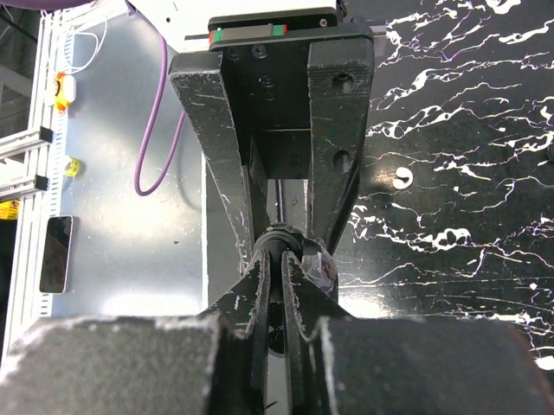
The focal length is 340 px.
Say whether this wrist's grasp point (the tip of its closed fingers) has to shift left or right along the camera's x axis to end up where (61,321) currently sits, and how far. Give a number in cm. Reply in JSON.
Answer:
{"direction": "left", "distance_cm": 2.1}

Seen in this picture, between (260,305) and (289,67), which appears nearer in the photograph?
(260,305)

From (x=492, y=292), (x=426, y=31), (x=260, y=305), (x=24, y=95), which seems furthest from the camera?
(x=24, y=95)

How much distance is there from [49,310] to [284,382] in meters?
0.475

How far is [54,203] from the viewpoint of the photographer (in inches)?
26.65

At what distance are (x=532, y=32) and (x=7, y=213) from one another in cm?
109.7

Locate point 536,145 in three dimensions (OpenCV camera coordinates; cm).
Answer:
(30.3, -7.8, 39.7)

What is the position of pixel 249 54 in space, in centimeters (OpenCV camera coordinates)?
(-1.1, -5.8, 12.4)

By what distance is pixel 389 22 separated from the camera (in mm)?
492

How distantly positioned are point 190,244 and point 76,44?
22.16 inches

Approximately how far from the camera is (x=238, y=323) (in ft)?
0.238

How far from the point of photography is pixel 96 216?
24.74 inches

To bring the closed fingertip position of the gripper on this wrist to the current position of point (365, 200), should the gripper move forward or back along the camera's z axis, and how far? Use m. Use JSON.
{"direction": "forward", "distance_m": 0.309}

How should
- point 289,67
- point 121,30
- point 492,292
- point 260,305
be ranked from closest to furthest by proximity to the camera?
point 260,305 → point 289,67 → point 492,292 → point 121,30

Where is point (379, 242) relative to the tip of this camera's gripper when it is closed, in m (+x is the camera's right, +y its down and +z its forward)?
(0.131, 0.022, 0.293)

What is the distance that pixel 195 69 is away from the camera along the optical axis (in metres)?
0.119

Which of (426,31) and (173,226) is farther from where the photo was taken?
(173,226)

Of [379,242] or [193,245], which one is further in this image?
[193,245]

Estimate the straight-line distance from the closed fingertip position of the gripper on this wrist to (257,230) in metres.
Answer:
0.019

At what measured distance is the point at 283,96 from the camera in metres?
0.142

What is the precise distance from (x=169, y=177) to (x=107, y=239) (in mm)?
165

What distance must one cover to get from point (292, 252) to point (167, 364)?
0.337ft

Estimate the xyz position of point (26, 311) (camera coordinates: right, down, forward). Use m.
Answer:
(-0.492, 0.195, 0.649)

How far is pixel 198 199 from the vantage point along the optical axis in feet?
1.812

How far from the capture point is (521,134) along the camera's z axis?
0.405 metres

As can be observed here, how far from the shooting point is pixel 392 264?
1.416 feet
